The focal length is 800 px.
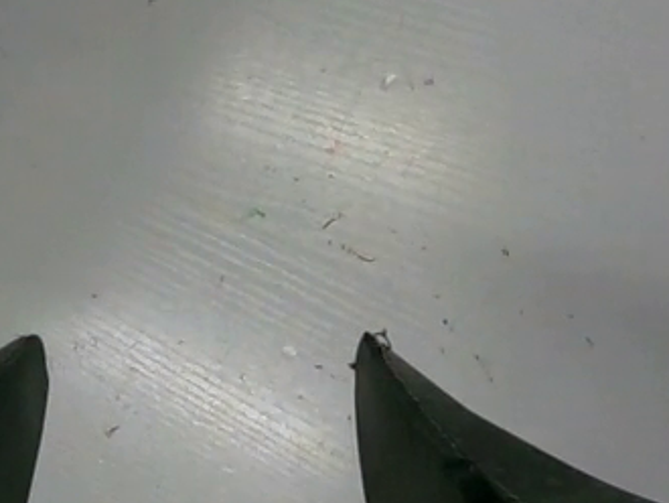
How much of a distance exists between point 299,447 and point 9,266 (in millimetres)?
152

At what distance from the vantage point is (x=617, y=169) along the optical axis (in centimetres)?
27.8

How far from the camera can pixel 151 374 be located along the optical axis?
1.037 ft

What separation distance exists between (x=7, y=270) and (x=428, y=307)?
7.26 inches

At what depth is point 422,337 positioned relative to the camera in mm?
290

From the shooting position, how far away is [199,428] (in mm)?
309

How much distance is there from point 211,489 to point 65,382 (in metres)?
0.08

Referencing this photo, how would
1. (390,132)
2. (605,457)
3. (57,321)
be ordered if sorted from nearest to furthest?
(605,457) → (390,132) → (57,321)

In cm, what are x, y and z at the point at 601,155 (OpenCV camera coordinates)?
(8.8, -3.2, 27.9)

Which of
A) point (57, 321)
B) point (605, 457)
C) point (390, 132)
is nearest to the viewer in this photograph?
point (605, 457)

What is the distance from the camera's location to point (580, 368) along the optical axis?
0.28 meters

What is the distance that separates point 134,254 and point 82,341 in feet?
0.14

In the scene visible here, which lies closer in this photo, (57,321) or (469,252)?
(469,252)

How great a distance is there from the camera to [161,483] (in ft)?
1.02

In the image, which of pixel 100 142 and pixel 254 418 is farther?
pixel 100 142

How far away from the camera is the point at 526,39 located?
11.37 inches

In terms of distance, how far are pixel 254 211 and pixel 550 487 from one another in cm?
23.5

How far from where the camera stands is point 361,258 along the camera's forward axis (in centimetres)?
29.8

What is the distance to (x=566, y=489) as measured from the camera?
8.4cm

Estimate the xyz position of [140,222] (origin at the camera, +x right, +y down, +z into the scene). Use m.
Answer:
(-0.080, -0.012, 0.323)

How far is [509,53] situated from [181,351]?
16.5 centimetres

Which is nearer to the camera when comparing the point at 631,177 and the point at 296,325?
the point at 631,177

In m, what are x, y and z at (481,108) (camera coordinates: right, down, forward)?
(0.051, -0.050, 0.291)
